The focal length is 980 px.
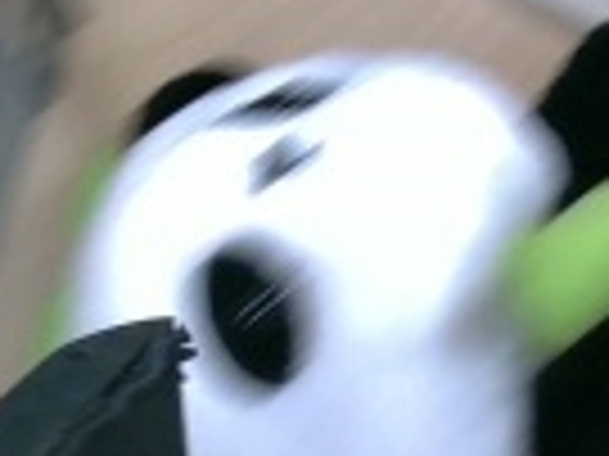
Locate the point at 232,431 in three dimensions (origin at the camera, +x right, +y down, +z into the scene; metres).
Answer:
(-0.013, 0.037, 0.179)

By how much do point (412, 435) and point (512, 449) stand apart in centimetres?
1.9

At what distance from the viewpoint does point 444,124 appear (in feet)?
0.622

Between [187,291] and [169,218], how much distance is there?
15 mm

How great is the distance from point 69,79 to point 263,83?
41 millimetres

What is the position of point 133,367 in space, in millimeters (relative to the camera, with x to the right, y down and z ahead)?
(-15, 13, 89)

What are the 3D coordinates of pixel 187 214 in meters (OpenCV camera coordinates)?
(-0.021, -0.002, 0.191)

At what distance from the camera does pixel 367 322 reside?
17.2 centimetres

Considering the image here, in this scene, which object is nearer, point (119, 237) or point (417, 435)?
point (417, 435)

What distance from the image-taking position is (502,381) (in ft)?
0.564

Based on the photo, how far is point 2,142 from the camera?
19.8 centimetres

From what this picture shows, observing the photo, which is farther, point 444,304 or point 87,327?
point 87,327

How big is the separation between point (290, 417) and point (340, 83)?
7.2cm

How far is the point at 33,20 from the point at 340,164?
0.073 metres

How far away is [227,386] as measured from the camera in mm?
181

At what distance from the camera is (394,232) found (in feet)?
0.576

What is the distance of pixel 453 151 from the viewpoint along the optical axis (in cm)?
18.5

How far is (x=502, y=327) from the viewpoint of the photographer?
173 mm

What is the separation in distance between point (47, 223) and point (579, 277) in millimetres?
113

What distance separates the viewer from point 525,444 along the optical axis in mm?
172
